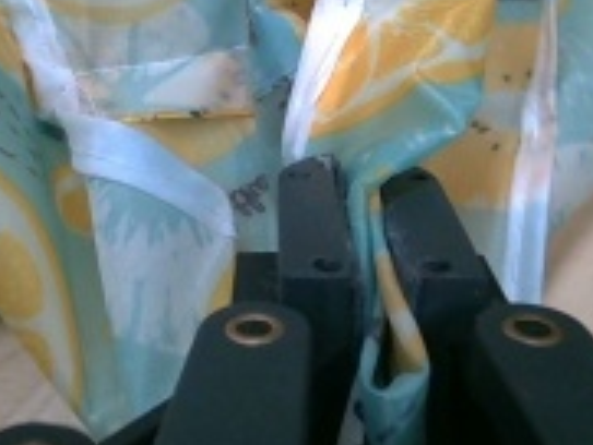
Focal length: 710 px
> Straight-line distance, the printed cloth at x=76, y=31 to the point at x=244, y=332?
8.1 cm
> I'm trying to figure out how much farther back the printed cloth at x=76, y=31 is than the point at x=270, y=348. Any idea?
6.0 cm
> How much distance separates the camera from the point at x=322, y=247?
8.5 cm
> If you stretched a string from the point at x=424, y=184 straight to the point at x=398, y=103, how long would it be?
1.5 cm
